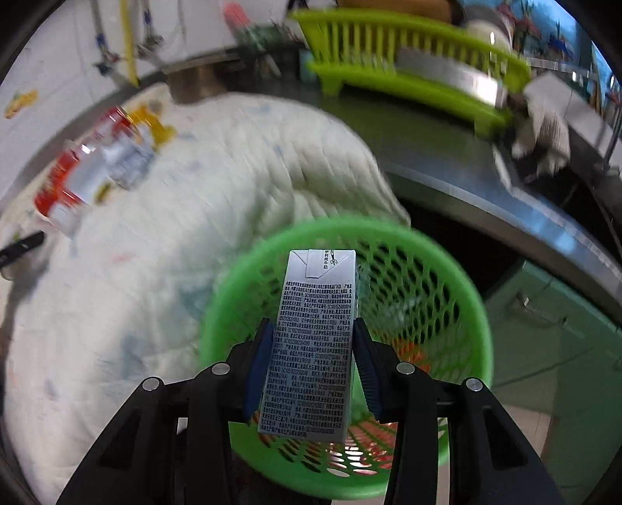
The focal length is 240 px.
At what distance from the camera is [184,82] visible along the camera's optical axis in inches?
13.53

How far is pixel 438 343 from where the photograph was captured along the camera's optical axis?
24.9cm

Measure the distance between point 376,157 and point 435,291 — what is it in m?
0.163

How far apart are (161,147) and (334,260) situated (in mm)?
307

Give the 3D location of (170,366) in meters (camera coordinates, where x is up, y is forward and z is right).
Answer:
(-0.096, 0.182, -0.131)

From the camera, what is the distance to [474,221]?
21.0cm

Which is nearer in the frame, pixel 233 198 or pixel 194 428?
pixel 194 428

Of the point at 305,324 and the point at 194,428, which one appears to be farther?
the point at 305,324

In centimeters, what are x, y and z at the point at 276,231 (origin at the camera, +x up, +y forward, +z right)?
(4.1, 30.0, -4.3)

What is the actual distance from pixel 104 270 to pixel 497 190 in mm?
409

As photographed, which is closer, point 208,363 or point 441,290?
point 208,363

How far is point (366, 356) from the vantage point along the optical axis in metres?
0.093

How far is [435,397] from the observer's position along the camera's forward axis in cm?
6.1

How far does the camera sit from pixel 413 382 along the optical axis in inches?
2.71

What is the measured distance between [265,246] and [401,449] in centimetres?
21.7

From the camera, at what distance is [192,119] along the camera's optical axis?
1.042ft

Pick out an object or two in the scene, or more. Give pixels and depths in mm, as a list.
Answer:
- green basket (459, 280): 213 mm
- grey milk carton (313, 342): 111 mm

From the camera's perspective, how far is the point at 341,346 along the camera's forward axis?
0.108 meters
